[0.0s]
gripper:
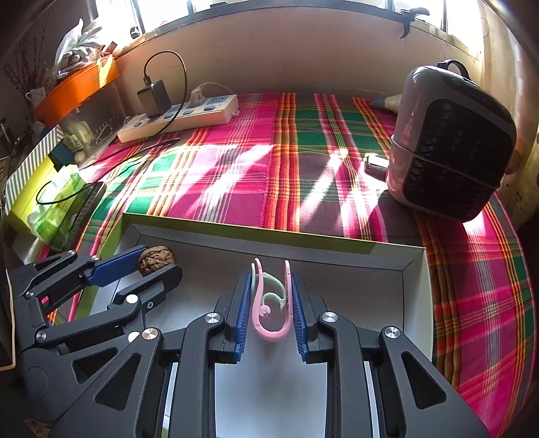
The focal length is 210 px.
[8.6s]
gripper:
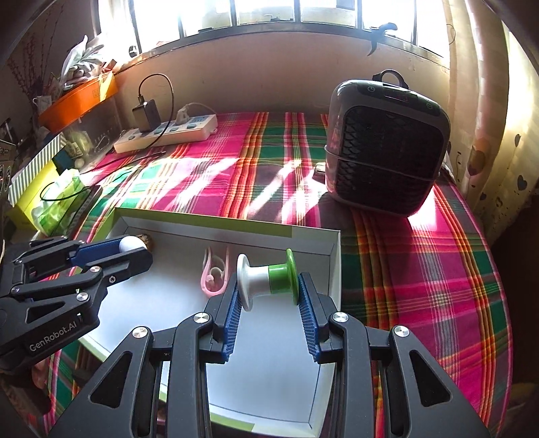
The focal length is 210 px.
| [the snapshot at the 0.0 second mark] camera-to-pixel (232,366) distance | 11.2 centimeters. |
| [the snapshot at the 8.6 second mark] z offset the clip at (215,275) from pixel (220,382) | 4.2 centimeters. |
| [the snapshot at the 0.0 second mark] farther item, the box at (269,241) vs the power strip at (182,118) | The power strip. |
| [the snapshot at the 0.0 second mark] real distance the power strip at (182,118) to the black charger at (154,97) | 8.1 centimeters. |
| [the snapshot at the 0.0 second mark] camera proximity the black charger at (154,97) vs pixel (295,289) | Pixel (295,289). |
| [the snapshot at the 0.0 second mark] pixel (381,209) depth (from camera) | 17.2 centimeters. |
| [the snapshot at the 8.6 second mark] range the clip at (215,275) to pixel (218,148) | 23.9 centimeters. |
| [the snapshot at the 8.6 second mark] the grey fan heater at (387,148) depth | 14.6 centimeters. |
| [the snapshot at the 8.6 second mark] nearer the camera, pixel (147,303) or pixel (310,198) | Pixel (147,303). |
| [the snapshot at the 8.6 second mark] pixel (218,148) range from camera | 32.2 centimeters. |
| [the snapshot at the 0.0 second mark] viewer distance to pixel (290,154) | 22.7 centimeters. |
